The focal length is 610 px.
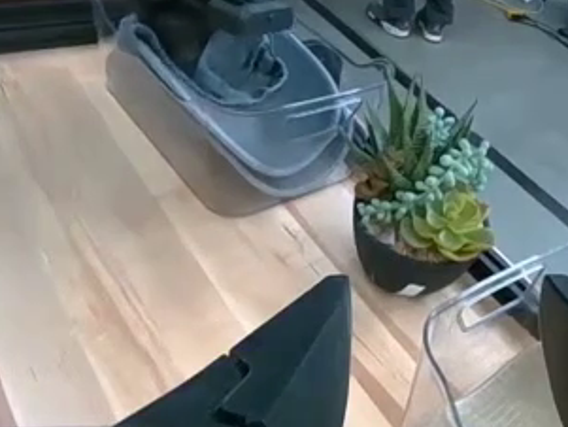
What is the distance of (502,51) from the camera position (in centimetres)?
289.2

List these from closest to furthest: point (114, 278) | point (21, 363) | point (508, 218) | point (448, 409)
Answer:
point (448, 409) < point (21, 363) < point (114, 278) < point (508, 218)

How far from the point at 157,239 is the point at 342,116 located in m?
0.165

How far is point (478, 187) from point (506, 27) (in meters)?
3.082

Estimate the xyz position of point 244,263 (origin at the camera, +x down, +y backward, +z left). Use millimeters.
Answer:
(36, -464, 26)

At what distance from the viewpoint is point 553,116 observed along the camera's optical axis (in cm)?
249.8

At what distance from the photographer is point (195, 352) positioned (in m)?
0.403

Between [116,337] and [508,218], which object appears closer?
[116,337]

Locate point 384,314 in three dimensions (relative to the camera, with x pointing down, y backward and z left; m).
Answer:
(0.073, -0.442, -0.074)

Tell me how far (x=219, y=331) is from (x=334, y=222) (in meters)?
0.144

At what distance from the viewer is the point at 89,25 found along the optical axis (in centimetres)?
66.3

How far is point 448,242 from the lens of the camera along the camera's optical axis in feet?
1.343

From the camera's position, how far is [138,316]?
16.53 inches

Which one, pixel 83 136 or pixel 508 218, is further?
pixel 508 218

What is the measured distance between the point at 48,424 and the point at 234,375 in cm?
32.8

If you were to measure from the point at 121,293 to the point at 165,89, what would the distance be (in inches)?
6.24

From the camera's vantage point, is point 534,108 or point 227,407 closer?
point 227,407

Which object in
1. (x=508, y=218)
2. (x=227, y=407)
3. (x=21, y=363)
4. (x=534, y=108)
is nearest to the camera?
(x=227, y=407)

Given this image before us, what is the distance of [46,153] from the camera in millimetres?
529

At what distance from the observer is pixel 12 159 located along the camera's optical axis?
0.518 meters

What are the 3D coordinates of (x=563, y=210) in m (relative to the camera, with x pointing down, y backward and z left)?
(-0.008, -2.011, -0.977)

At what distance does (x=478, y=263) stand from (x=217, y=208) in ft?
0.690

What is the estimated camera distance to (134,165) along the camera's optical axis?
1.748ft
